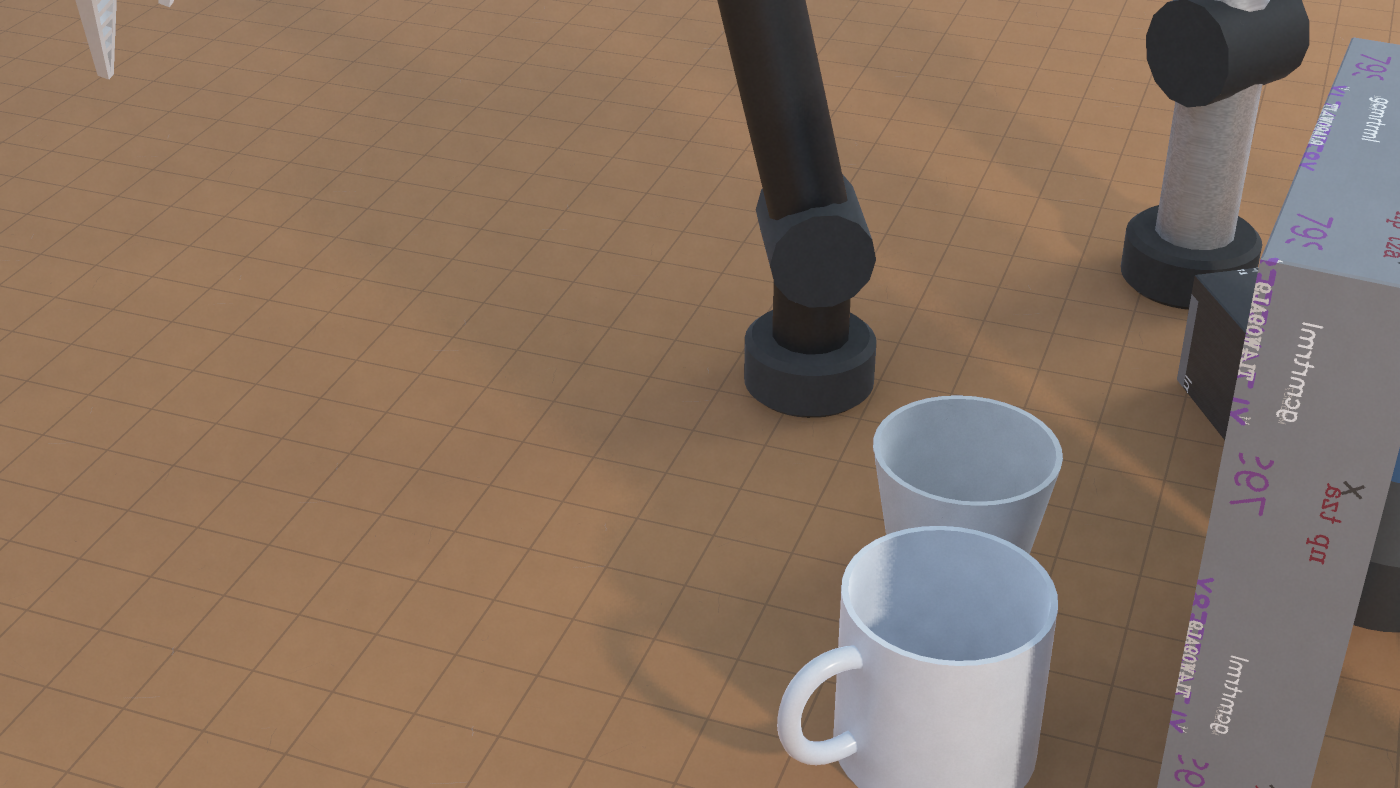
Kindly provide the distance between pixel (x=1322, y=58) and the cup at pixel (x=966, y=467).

70.0 cm

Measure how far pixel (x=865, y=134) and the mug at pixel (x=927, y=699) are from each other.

66.5 cm

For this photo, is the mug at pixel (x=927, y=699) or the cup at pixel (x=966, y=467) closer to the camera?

The mug

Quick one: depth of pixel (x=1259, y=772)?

69.0 cm

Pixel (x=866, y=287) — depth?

115.7 cm

